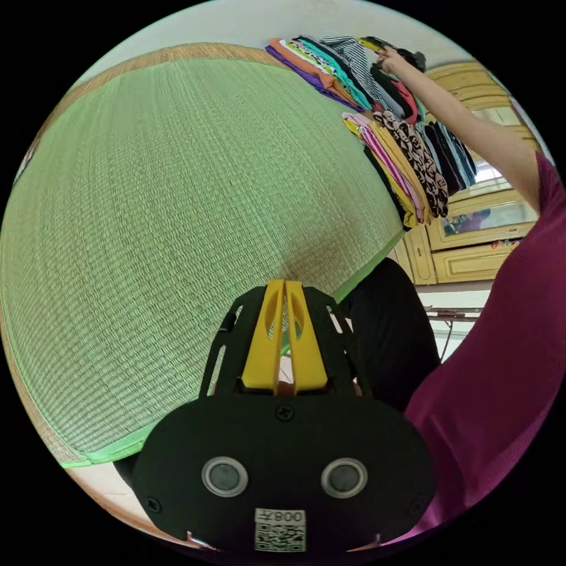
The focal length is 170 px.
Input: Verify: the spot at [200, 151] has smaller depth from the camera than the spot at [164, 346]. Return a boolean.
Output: false
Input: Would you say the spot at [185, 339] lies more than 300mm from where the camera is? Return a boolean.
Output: false
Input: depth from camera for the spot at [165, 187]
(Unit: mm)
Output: ~184mm
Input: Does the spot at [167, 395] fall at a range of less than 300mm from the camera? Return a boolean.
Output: true
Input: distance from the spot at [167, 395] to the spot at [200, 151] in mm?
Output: ~387mm
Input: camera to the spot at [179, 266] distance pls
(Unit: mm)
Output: ~190mm
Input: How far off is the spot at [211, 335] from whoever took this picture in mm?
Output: ~205mm
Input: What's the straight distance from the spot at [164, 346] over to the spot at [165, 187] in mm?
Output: ~230mm
